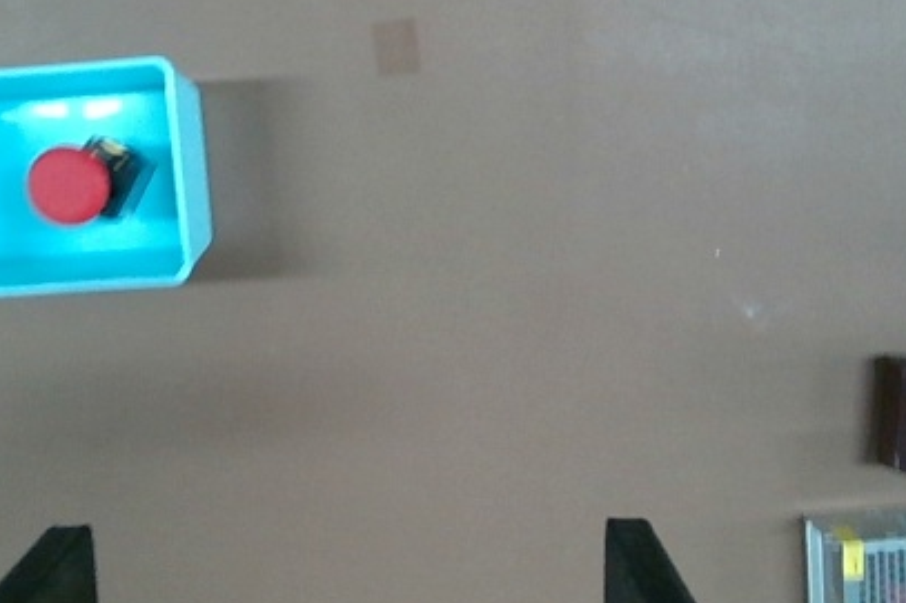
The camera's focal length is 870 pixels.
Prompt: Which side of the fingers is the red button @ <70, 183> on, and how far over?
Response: left by 14.7 centimeters

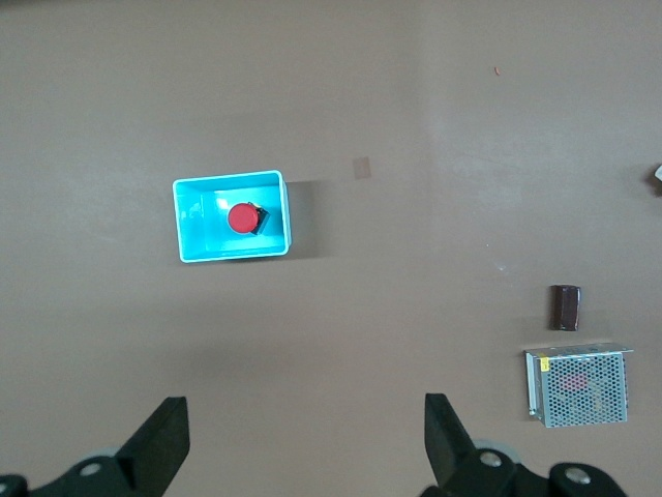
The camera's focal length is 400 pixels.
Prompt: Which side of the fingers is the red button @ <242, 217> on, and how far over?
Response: left by 10.5 centimeters

